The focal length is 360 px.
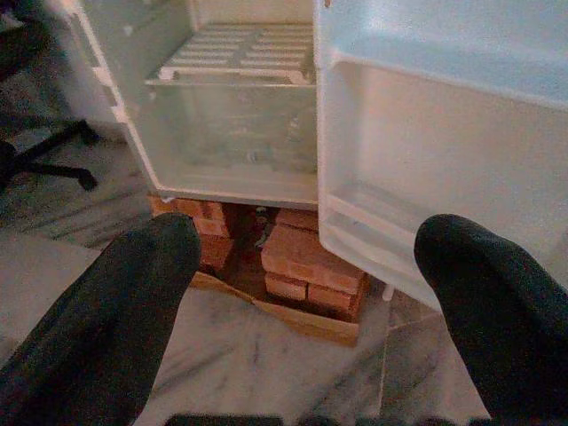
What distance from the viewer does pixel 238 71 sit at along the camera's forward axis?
0.645 m

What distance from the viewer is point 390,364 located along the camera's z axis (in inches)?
29.64

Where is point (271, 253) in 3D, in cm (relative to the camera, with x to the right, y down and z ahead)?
(-3.1, 8.2, 74.1)

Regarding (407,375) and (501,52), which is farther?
(407,375)

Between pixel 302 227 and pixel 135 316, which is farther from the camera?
pixel 302 227

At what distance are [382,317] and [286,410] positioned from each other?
290 mm

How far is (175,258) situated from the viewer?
0.282 feet

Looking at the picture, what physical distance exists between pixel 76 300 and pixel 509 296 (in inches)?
3.11

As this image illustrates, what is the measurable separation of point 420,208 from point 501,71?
229mm

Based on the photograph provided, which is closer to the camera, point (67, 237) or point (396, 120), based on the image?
point (396, 120)

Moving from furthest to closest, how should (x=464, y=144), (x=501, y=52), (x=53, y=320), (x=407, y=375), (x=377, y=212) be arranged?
(x=407, y=375) > (x=377, y=212) > (x=464, y=144) > (x=501, y=52) > (x=53, y=320)

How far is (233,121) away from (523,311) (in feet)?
2.489

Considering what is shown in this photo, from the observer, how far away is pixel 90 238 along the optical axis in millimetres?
1042

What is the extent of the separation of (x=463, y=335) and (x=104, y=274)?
0.080m

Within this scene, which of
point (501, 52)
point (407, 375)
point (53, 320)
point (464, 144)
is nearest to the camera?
point (53, 320)

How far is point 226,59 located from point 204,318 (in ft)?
1.874

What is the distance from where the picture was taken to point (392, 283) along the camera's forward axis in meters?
0.545

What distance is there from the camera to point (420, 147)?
452mm

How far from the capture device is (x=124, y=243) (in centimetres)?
7.6

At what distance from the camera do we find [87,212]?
1121 millimetres

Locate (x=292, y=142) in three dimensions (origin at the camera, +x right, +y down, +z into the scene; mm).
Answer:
(13, -152, 777)

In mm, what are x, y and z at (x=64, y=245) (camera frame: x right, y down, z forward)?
(-637, 92, 1031)

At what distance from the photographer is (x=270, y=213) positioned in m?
0.963
